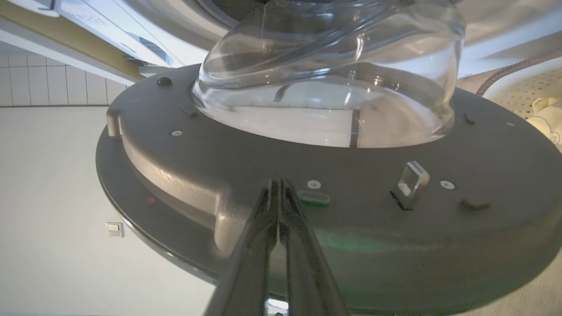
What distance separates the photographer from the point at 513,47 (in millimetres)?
310
